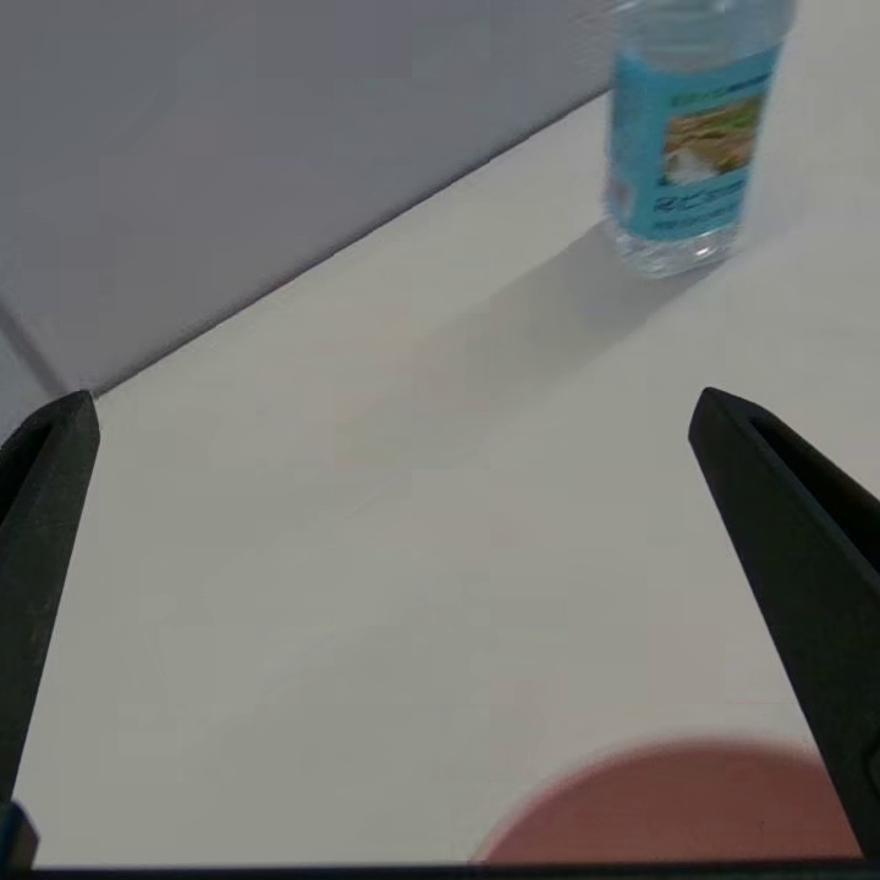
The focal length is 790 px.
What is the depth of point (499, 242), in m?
0.420
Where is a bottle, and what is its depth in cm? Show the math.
Pixel: (689, 158)
Edges: (609, 126), (755, 141)
Size in pixels = sqrt((755 - 609)**2 + (141 - 126)**2) = 147 px
True size ~ 6.0 cm
Depth = focal length * true size / size in pixels = 790 * 6.0 / 147 = 32.2 cm
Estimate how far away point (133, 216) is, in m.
0.364
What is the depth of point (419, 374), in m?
0.376
